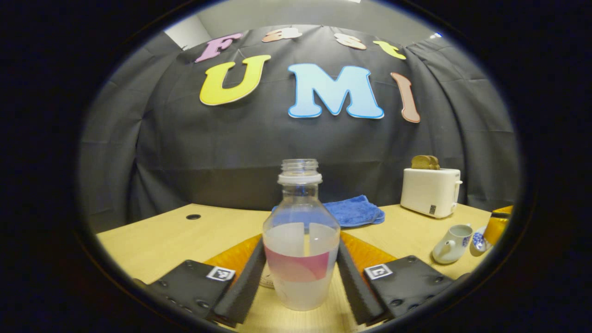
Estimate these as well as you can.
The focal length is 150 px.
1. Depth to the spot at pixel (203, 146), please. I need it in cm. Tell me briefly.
I'd estimate 51.5 cm.
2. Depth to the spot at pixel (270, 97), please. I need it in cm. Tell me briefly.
I'd estimate 50.5 cm.
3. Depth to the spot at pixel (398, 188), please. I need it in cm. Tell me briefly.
I'd estimate 52.0 cm.
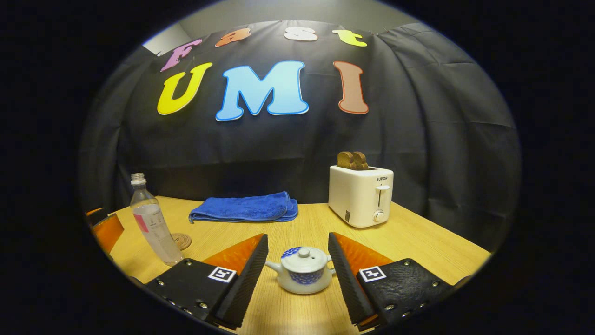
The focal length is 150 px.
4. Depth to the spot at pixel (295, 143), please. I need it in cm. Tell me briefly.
I'd estimate 52.8 cm.
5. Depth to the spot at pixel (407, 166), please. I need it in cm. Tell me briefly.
I'd estimate 51.0 cm.
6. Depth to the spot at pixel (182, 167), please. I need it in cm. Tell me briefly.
I'd estimate 50.4 cm.
